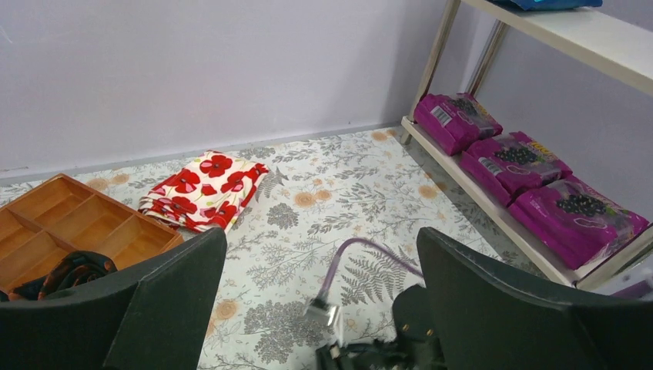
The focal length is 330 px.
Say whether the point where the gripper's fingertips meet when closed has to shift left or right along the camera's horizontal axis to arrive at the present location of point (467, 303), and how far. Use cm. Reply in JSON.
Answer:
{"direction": "right", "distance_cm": 4.4}

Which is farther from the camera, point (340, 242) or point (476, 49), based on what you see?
point (476, 49)

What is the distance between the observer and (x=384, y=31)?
70.7 cm

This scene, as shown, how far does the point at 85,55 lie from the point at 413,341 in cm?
62.8

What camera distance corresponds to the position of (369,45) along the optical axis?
714 mm

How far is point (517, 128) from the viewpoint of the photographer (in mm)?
828

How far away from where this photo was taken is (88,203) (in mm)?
527

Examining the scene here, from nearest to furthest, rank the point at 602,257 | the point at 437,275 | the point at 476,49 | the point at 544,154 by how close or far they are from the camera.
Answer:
the point at 437,275
the point at 602,257
the point at 544,154
the point at 476,49

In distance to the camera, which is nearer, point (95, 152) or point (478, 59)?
point (95, 152)

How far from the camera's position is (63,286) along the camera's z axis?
0.421m

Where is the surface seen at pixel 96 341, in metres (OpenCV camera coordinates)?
(-0.046, 0.030, 0.065)

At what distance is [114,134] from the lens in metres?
0.632

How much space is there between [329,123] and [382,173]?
7.81 inches

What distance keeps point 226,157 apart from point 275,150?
12.4 centimetres

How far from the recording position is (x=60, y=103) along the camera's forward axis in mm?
560

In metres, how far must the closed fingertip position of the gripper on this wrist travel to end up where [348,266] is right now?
0.417

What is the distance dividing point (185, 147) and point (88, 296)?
706 millimetres

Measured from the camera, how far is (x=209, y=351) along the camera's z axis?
0.432 m

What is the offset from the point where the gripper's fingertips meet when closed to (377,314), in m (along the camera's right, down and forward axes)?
(0.077, 0.170, 0.348)

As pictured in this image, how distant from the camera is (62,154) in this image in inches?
24.42

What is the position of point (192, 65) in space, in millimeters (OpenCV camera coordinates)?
(-247, -226, 602)

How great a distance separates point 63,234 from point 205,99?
33.4 cm

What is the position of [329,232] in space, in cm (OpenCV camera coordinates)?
(0.2, 7.9, 59.6)

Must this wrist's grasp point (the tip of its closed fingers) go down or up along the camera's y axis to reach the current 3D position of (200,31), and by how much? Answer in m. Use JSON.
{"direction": "up", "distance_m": 0.289}

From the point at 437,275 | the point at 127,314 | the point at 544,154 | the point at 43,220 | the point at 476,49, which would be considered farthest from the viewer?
the point at 476,49

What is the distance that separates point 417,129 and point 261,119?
1.150ft

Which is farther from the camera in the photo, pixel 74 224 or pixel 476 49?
pixel 476 49
